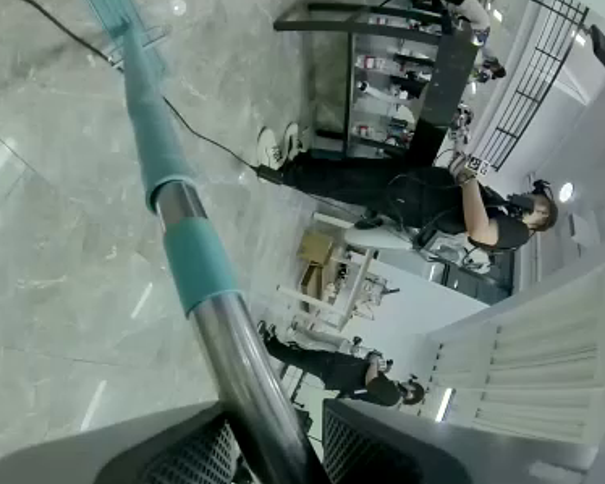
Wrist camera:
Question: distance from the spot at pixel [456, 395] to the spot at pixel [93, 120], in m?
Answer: 4.744 m.

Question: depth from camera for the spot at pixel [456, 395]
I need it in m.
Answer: 3.037 m.

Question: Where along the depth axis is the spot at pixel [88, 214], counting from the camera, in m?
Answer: 0.505 m.

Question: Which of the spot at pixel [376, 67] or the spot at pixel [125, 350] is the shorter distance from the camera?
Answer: The spot at pixel [125, 350].

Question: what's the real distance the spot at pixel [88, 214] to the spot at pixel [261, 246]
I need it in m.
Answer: 1.195 m.

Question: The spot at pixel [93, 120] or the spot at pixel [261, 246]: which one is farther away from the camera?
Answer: The spot at pixel [261, 246].

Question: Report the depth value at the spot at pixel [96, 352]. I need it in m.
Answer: 0.586 m.

